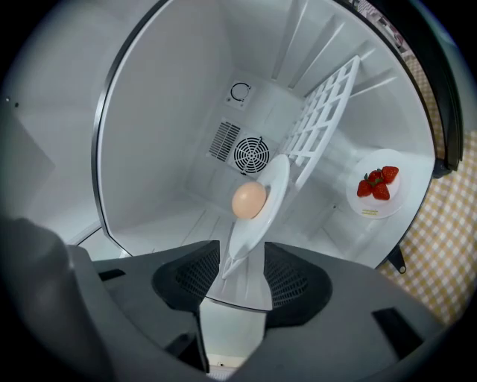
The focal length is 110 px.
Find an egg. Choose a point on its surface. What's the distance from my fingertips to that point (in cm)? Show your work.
Where the fingertips would meet: at (233, 242), depth ≈ 10.7 cm
Egg: at (248, 199), depth ≈ 13.2 cm
Forward = object depth - fingertip depth = 13.2 - 10.7 = 2.5 cm
Right of the fingertips ≈ 1.7 cm
Down from the fingertips ≈ -4.2 cm
Distance = √(forward² + right² + down²) = √(2.5² + 1.7² + (-4.2)²) = 5.2 cm
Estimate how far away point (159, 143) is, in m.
0.142
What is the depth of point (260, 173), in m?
0.262
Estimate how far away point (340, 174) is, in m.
0.243
